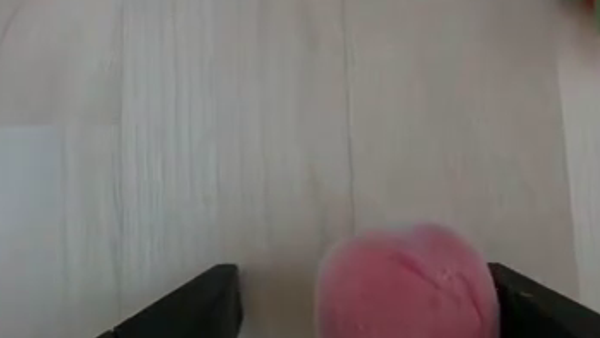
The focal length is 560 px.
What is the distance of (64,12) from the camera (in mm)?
117

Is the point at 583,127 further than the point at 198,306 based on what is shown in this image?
Yes

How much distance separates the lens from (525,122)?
0.118 metres

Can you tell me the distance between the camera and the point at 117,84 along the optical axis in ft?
0.377

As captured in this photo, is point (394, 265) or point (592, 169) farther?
point (592, 169)

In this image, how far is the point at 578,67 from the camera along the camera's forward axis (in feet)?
0.397

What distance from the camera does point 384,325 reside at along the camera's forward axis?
86 millimetres

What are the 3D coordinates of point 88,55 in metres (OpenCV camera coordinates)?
(-0.043, -0.023, 0.116)

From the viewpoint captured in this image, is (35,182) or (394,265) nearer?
(394,265)

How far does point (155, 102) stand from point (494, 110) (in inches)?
2.79

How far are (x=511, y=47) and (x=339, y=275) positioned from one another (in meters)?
0.066

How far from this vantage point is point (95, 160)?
4.40 inches

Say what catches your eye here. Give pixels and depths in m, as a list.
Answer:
- small round pink fruit (408, 318): 0.086 m

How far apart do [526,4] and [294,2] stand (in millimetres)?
51

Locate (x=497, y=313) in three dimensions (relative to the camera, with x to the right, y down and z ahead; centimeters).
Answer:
(3.2, 2.3, 8.8)

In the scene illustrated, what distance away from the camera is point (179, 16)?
0.388 ft

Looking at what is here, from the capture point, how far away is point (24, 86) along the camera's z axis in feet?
0.373

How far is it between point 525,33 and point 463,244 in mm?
56
